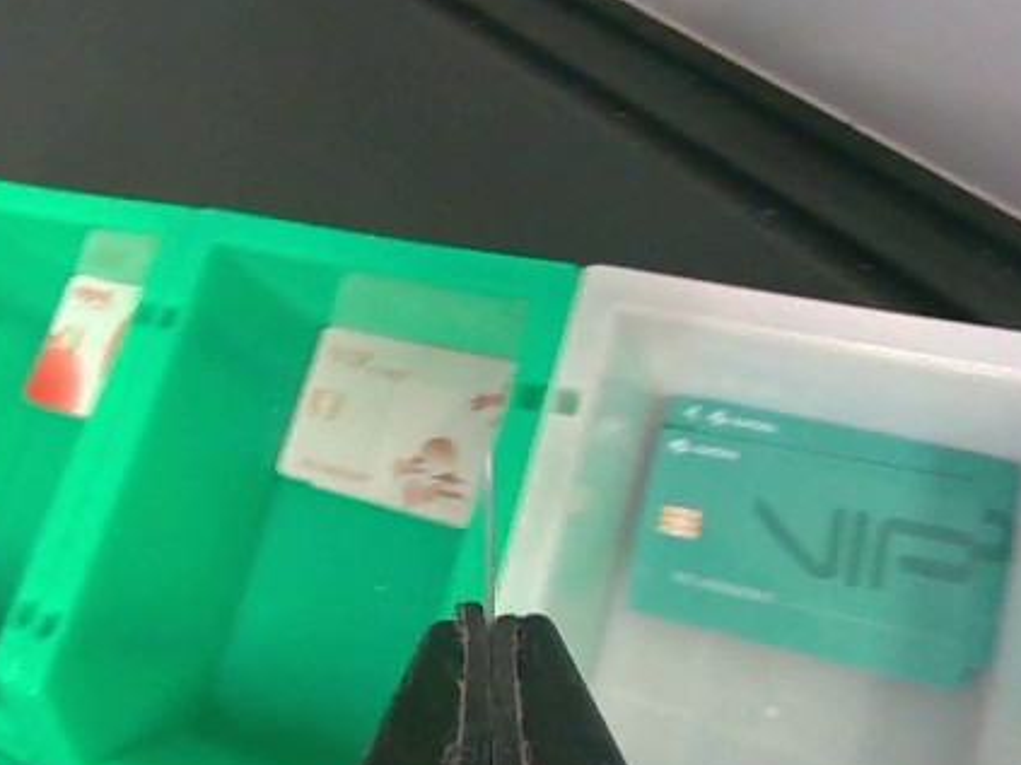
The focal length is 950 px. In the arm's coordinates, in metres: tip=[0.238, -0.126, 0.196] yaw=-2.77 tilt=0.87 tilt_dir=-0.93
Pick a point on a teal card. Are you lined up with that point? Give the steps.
Teal card: at (853, 546)
Where the gripper would land, going straight down: (488, 667)
Error right in the picture ~ 0.047 m
Error up in the picture ~ 0.036 m
Picture right, in the arm's axes = (cos(yaw), sin(yaw)) = (cos(-2.77), sin(-2.77)) = (-0.932, -0.363)
Picture up, in the arm's axes = (-sin(yaw), cos(yaw)) = (0.363, -0.932)
Move = error right * picture right + error up * picture up = 0.047 * (-0.932, -0.363) + 0.036 * (0.363, -0.932) = (-0.031, -0.051) m
Target = tip + move = (0.238, -0.126) + (-0.031, -0.051) = (0.207, -0.177) m
Distance to move = sqrt((-0.031)**2 + (-0.051)**2) = 0.060 m
Lined up (within 0.02 m)? 0.060 >= 0.02, so no
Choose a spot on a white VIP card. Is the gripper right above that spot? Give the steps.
White VIP card: at (399, 418)
Where the gripper would land, going straight down: (488, 667)
Error right in the picture ~ -0.087 m
Error up in the picture ~ 0.085 m
Picture right, in the arm's axes = (cos(yaw), sin(yaw)) = (cos(-2.77), sin(-2.77)) = (-0.932, -0.363)
Picture up, in the arm's axes = (-sin(yaw), cos(yaw)) = (0.363, -0.932)
Move = error right * picture right + error up * picture up = -0.087 * (-0.932, -0.363) + 0.085 * (0.363, -0.932) = (0.112, -0.048) m
Target = tip + move = (0.238, -0.126) + (0.112, -0.048) = (0.350, -0.174) m
Distance to move = sqrt(0.112**2 + (-0.048)**2) = 0.122 m
Lined up (within 0.02 m)? 0.122 >= 0.02, so no
